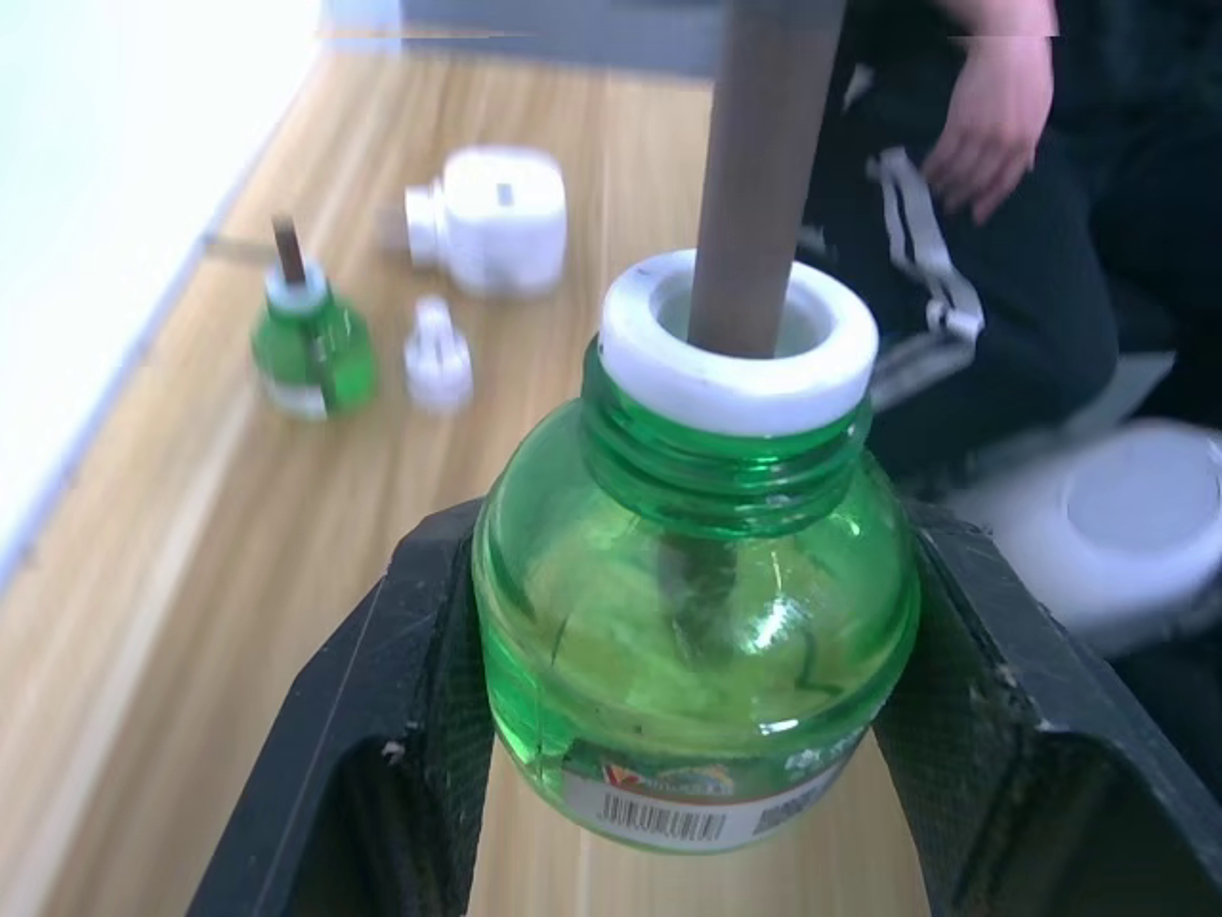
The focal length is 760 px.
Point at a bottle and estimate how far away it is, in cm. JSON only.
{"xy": [694, 568], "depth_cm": 6.4}
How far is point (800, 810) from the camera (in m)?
0.075
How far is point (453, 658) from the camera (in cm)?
6.8
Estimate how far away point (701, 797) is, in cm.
6.8
